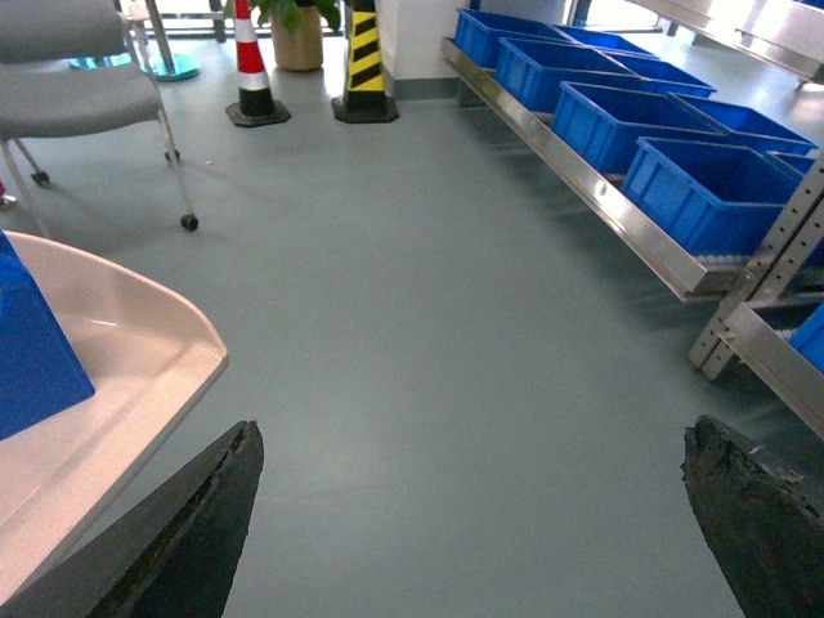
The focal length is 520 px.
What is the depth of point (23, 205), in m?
1.789
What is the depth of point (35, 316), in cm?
20.9
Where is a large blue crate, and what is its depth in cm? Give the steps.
Position in the image: (533, 67)
Edges: (497, 71), (633, 87)
Size in the image = sqrt((633 - 497)**2 + (87 - 71)**2) = 137 px
True size ~ 51.2 cm
Depth = focal length * true size / size in the image = 520 * 51.2 / 137 = 194.3 cm
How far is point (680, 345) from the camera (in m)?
1.547
